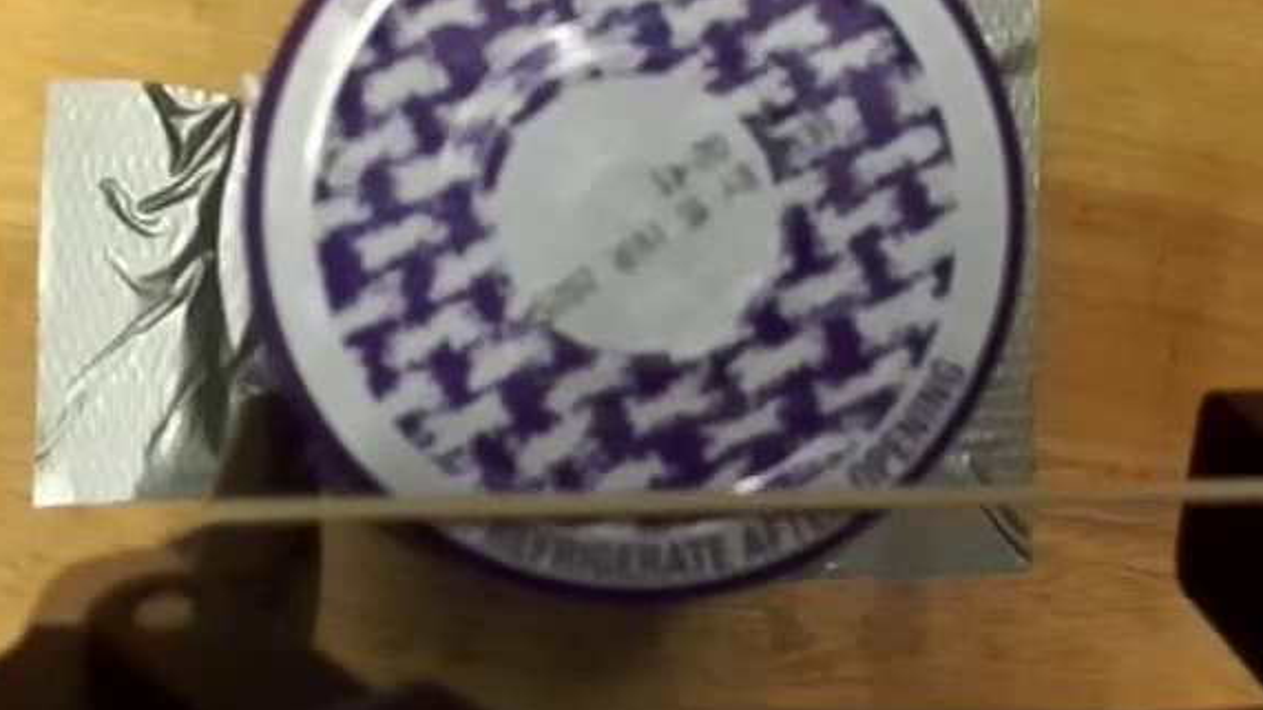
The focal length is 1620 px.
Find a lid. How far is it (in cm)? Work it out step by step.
Pixel: (640, 144)
Edge pixels: (253, 160), (1016, 160)
Size in the image = 1016 - 253 = 763 px
Actual size ~ 6.3 cm
Distance = focal length * actual size / size in the image = 1620 * 6.3 / 763 = 13.4 cm
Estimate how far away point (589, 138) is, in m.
0.133
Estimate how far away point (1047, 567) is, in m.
0.265
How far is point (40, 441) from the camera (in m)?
0.264
